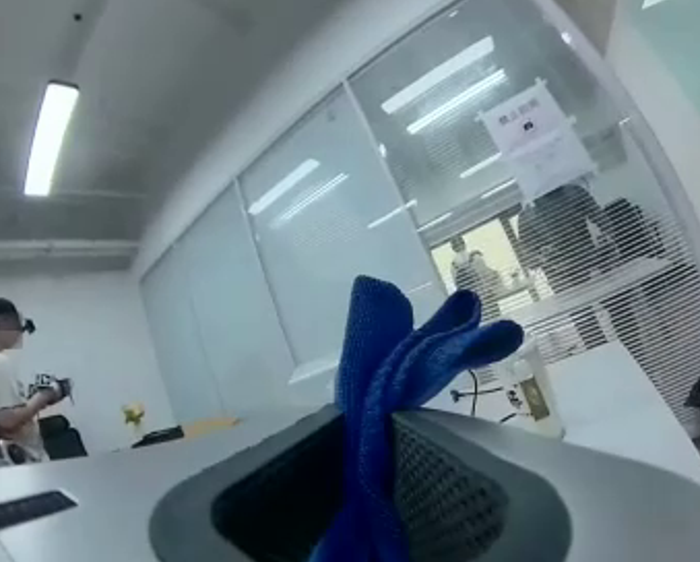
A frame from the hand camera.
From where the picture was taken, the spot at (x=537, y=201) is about 1.13 m away.
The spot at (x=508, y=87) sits 1.11 m from the camera.
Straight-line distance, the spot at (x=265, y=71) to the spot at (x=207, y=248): 1.38 m.
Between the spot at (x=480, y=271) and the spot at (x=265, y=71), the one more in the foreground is the spot at (x=480, y=271).
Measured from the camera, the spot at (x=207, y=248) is 2.31 m away.
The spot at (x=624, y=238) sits 0.96 m from the camera.
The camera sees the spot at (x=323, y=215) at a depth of 1.70 m.
